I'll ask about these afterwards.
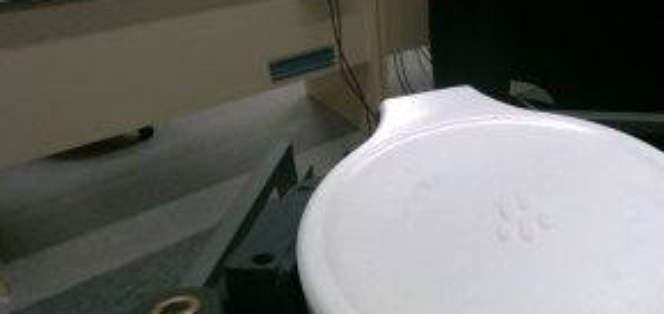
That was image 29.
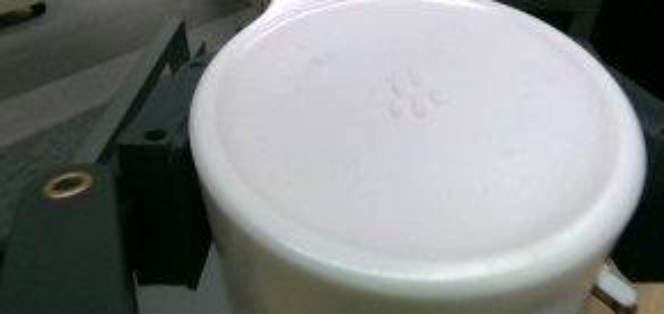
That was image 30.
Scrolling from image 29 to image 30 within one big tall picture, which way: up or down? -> down
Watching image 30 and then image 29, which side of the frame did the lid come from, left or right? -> left
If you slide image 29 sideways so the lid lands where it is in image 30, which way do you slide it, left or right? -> left
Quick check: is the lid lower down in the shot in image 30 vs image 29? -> no
